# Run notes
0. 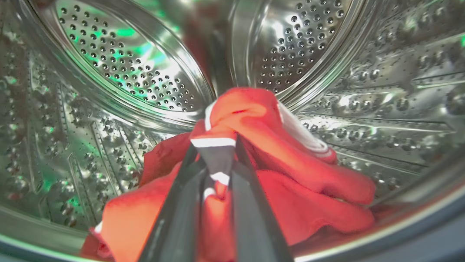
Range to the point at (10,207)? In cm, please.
14.0
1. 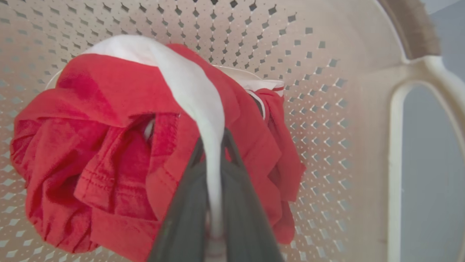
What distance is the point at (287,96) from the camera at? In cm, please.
19.5
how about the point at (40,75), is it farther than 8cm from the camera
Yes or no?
yes
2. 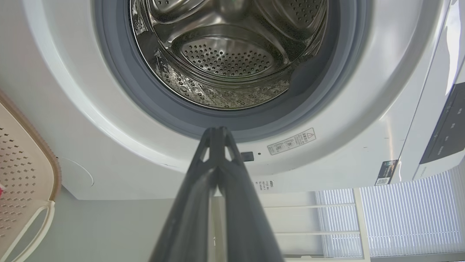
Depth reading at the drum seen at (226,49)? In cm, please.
71.8
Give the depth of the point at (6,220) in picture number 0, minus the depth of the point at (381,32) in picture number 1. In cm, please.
2.9
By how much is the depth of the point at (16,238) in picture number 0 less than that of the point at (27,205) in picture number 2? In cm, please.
21.2
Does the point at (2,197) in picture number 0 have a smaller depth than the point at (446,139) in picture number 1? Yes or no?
yes
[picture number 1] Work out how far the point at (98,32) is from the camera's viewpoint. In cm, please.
16.6
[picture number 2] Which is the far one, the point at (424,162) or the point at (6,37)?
point at (424,162)
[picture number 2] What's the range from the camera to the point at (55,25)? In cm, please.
26.1
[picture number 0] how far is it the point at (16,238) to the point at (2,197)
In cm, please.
3.4
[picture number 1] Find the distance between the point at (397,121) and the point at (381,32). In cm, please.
4.5
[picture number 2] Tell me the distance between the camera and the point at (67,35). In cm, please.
26.9
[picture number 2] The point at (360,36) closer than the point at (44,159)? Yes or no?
yes
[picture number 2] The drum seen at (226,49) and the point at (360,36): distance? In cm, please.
52.6
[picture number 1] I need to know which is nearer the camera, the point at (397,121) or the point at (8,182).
point at (397,121)
